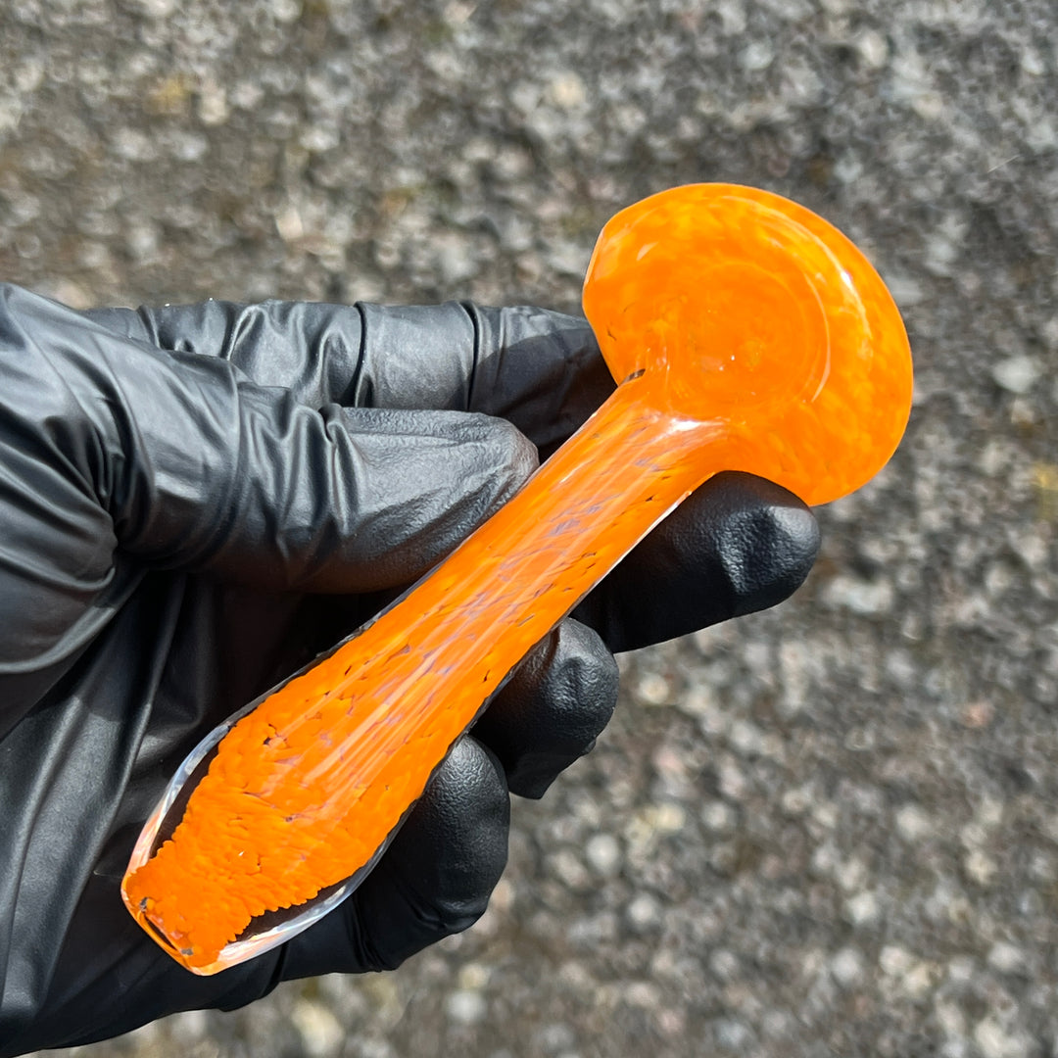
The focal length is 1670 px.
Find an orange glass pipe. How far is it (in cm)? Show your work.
Pixel: (428, 665)
Opposite edges: (154, 936), (846, 242)
Span in pixels = sqrt((846 - 154)^2 + (936 - 242)^2) = 980 px
Physical span: about 10.3 cm
Depth = focal length * physical span / span in pixels = 1670 * 10.3 / 980 = 17.6 cm
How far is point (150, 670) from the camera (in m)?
0.186
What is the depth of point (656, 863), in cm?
25.0
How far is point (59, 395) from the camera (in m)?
0.162
